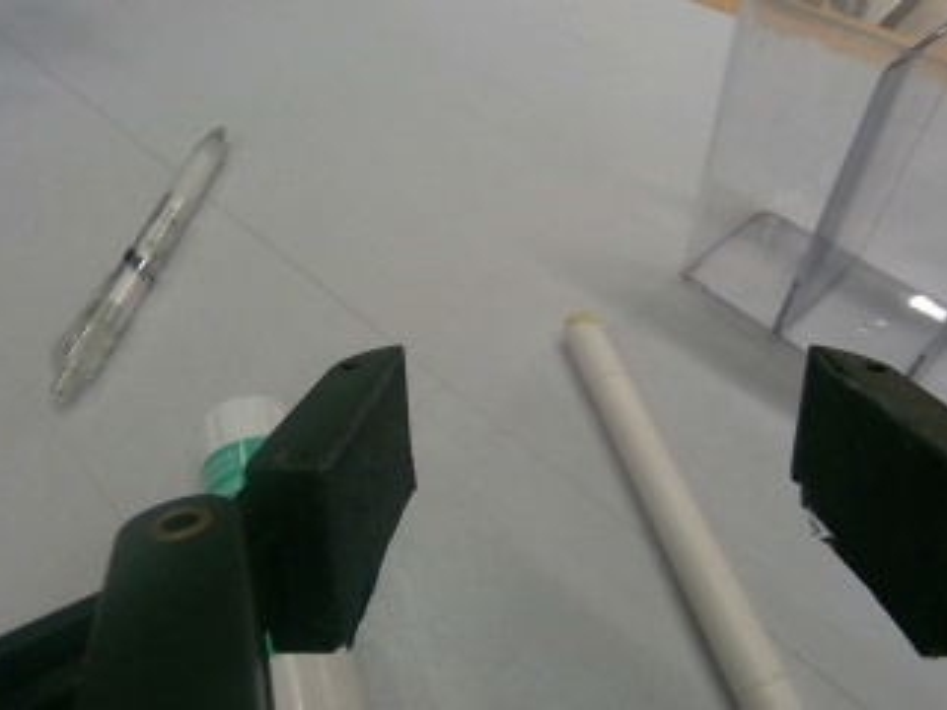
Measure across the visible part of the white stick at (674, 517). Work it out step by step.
Actual span ~ 1.2 cm
Endpoints: (655, 527), (698, 506)
Span in the image = sqrt((698 - 655)**2 + (527 - 506)**2) = 48 px
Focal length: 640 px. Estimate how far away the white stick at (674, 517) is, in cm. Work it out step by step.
Distance from the camera = focal length * actual span / span in the image = 640 * 1.2 / 48 = 16.0 cm
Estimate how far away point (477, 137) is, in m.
0.30
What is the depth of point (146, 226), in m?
0.26
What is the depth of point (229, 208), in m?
0.27
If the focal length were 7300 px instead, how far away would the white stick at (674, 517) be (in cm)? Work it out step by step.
Distance from the camera = focal length * actual span / span in the image = 7300 * 1.2 / 48 = 182.5 cm
